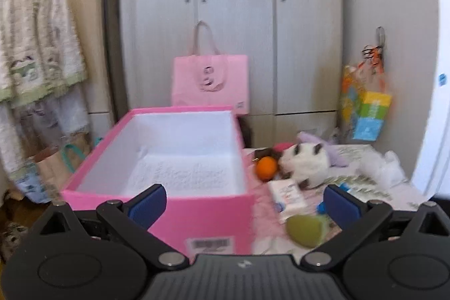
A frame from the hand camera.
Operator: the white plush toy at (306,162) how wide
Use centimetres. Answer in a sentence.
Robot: The estimated width of the white plush toy at (306,162) is 8.5 centimetres.
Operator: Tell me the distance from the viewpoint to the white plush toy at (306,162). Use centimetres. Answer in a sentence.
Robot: The camera sees the white plush toy at (306,162) at a depth of 39.1 centimetres.
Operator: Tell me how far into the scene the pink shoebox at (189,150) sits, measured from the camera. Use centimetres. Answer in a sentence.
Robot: The pink shoebox at (189,150) sits 50.8 centimetres from the camera.
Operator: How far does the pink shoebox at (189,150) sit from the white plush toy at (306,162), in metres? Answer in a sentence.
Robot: A string stretched from the white plush toy at (306,162) to the pink shoebox at (189,150) would measure 0.243 metres.
